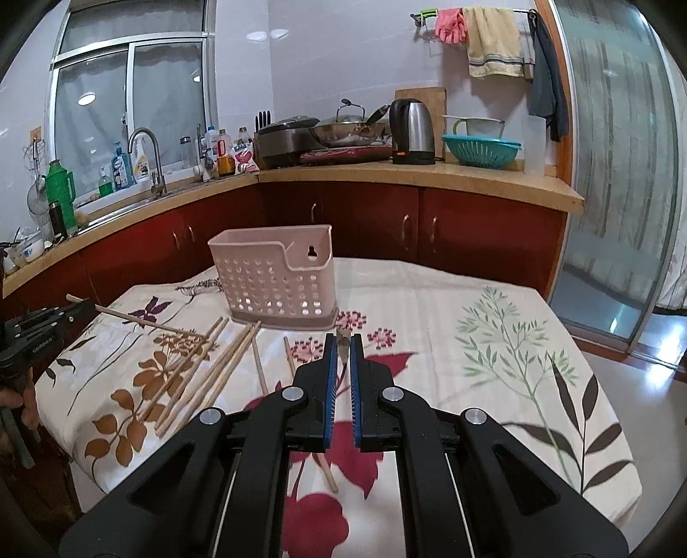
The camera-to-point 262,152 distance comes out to 43.9 inches.
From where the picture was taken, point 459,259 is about 25.6 inches away.
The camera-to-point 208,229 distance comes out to 36.1 inches.
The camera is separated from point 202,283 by 23.9 inches.
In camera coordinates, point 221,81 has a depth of 46.4 inches.
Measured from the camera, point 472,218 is 22.9 inches away.
